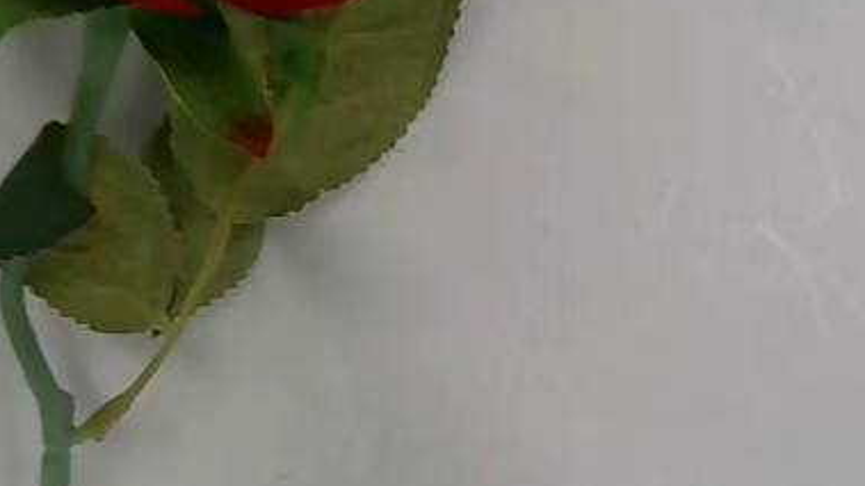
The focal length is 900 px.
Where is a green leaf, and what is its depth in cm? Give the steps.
Position in the image: (126, 265)
Edge pixels: (82, 322), (157, 184)
Size in the image = sqrt((157 - 82)**2 + (322 - 184)**2) = 157 px
Real size ~ 2.9 cm
Depth = focal length * real size / size in the image = 900 * 2.9 / 157 = 16.6 cm
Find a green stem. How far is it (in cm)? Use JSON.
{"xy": [103, 42], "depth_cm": 13.6}
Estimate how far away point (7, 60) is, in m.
0.167
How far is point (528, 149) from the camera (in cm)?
16.9
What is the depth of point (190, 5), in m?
0.115
